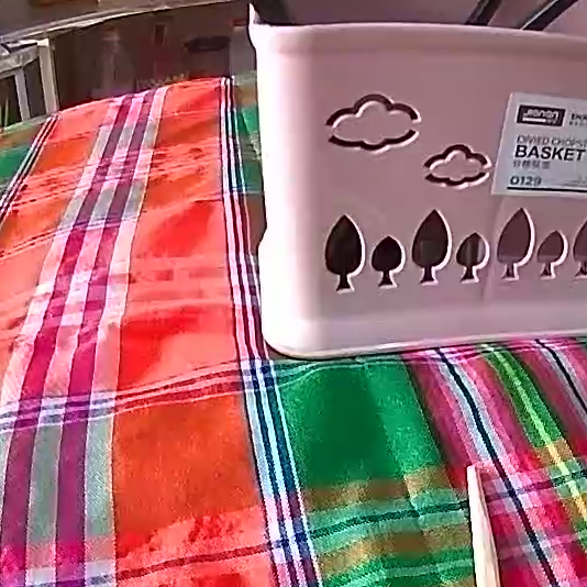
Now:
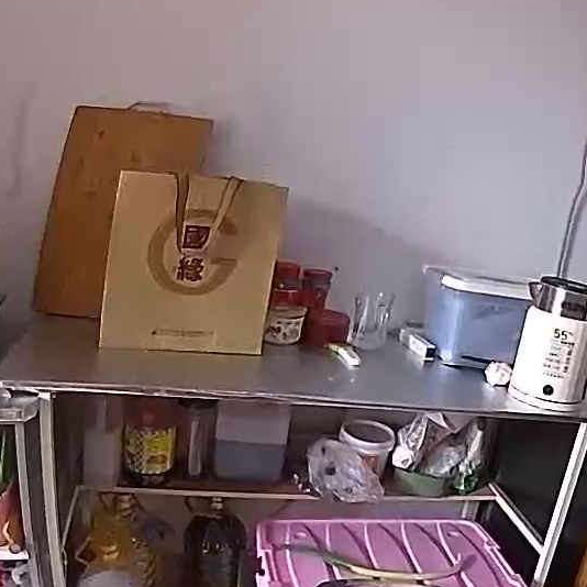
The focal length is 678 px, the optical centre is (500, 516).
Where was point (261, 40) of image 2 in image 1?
out of view
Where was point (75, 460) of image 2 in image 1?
hidden
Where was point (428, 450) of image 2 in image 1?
hidden
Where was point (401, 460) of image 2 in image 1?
hidden
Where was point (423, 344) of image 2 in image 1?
out of view
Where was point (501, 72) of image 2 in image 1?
out of view
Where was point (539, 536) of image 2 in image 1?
hidden
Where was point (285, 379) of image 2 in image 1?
out of view
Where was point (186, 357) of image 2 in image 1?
out of view
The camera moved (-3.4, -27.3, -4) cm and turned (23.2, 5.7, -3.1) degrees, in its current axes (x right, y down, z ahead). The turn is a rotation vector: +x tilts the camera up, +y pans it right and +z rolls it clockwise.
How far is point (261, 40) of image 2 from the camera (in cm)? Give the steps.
Same point in image 1: out of view, so can't triangulate
Depth: about 109.0 cm
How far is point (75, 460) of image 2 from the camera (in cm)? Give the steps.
Same point in image 1: hidden, so can't triangulate
Depth: about 118.6 cm
